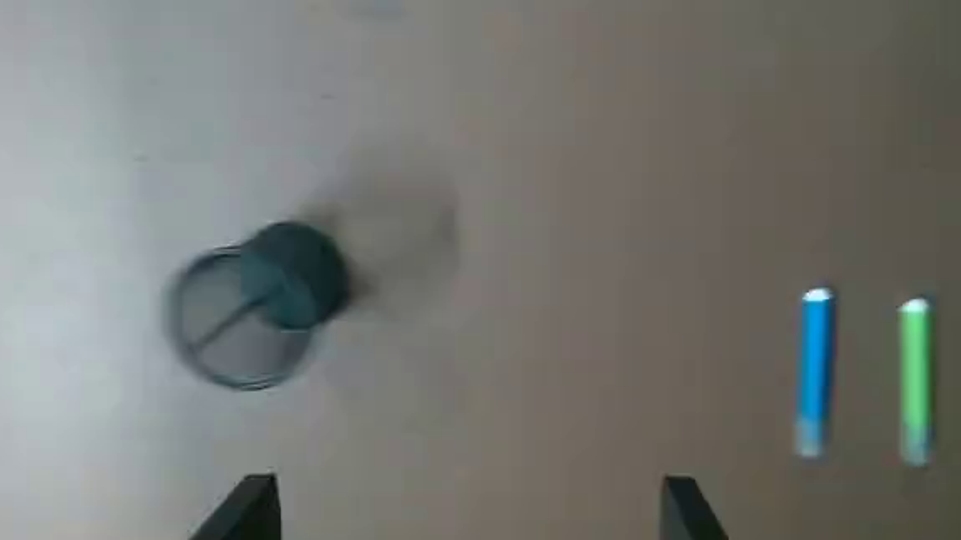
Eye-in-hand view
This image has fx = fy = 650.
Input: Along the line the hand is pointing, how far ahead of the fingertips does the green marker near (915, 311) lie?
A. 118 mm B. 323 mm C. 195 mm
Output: B. 323 mm
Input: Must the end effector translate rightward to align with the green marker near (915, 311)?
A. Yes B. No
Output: A. Yes
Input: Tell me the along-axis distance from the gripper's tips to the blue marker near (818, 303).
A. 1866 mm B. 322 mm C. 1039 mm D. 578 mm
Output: B. 322 mm
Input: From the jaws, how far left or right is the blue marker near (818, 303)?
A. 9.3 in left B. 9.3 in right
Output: B. 9.3 in right
